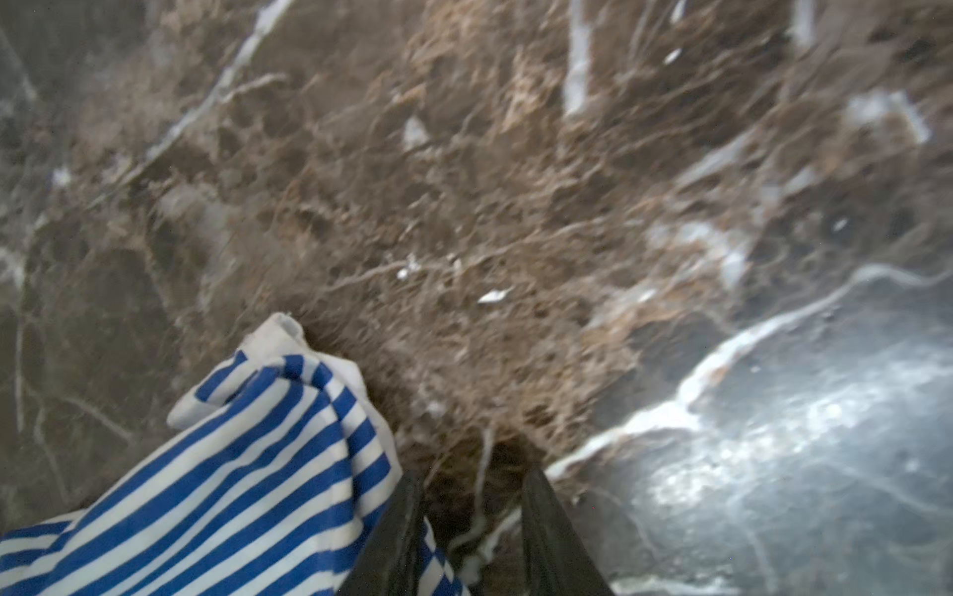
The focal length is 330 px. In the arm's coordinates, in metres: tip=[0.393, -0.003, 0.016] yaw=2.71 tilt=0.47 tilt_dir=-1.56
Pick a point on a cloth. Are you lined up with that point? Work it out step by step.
Cloth: pixel (249, 510)
Spot straight below the gripper: (476, 475)
Offset right in the image ≈ -0.064 m
Offset up in the image ≈ -0.009 m
Image right, in the arm's axes = (cos(yaw), sin(yaw)) = (cos(2.71), sin(2.71)) = (-0.908, 0.418)
Image up, in the arm's axes = (-sin(yaw), cos(yaw)) = (-0.418, -0.908)
Move = offset right × image right + offset up × image up = -0.064 × (-0.908, 0.418) + (-0.009) × (-0.418, -0.908) = (0.062, -0.019) m
New position = tip + move = (0.393, -0.003) + (0.062, -0.019) = (0.455, -0.022) m
Length of the move = √(0.062² + (-0.019)²) = 0.065 m
Lined up (within 0.02 m)? 0.065 ≥ 0.02, so no
